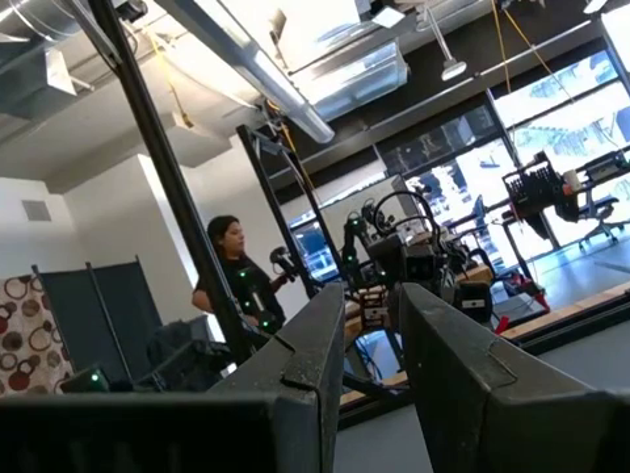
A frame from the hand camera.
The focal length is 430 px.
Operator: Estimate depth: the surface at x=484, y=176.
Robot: From the lens, the surface at x=484, y=176 is about 3.56 m away.
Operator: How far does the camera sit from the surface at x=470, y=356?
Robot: The surface at x=470, y=356 appears at a camera distance of 0.07 m.
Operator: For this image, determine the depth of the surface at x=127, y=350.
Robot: The image puts the surface at x=127, y=350 at a depth of 2.84 m.
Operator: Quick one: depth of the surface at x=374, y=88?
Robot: The distance from the camera to the surface at x=374, y=88 is 3.48 m.
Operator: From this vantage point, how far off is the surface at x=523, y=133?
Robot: The surface at x=523, y=133 has a depth from the camera of 3.53 m.
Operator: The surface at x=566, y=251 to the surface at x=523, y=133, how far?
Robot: The 3D distance between the surface at x=566, y=251 and the surface at x=523, y=133 comes to 1.05 m.
